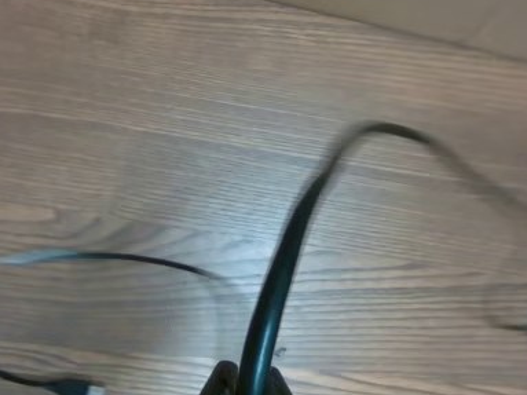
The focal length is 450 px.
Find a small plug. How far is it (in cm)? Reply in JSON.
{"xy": [74, 390], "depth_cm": 39.2}
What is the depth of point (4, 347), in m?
0.39
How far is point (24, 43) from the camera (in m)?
0.42
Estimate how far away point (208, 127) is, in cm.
44.8
